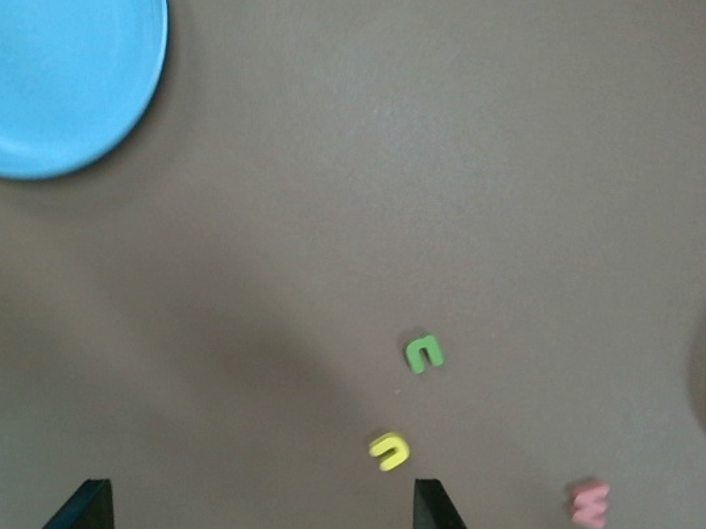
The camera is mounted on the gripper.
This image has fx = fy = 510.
(1) Estimate the left/right move needed to align the gripper with the round mid-blue plate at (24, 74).
Solution: Looks like 6.7 inches left.
(2) Along the approach axis, how far is the round mid-blue plate ahead of the jaws?
Solution: Close to 7.5 inches.
